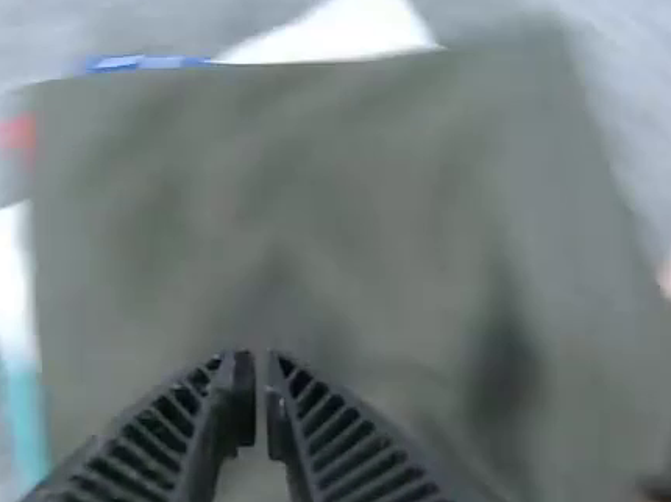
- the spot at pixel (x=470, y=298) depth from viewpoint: 9.8 inches
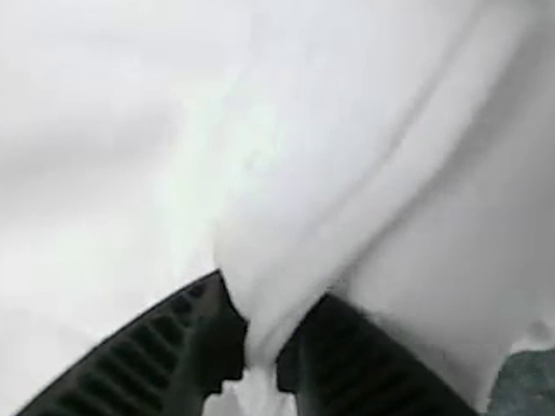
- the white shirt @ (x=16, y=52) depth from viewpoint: 5.1 inches
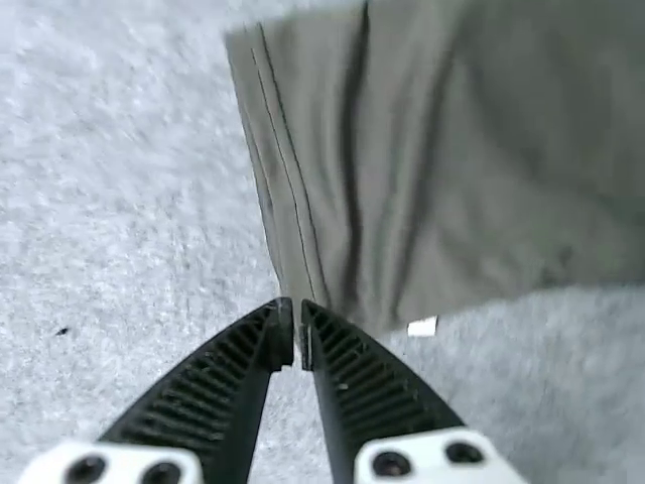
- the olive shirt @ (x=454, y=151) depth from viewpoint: 8.9 inches
